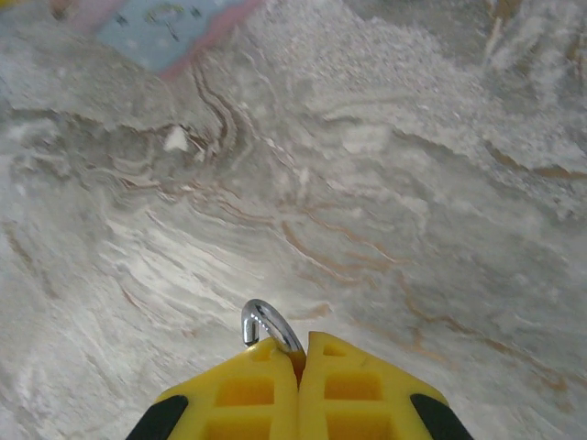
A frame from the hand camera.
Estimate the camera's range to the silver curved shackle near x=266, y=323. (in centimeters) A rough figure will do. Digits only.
9
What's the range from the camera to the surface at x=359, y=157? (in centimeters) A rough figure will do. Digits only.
18
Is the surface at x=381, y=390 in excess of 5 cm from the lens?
yes
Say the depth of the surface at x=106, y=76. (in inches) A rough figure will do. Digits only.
12
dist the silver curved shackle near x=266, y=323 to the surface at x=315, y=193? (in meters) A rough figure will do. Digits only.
0.11
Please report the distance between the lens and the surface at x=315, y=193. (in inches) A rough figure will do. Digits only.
7
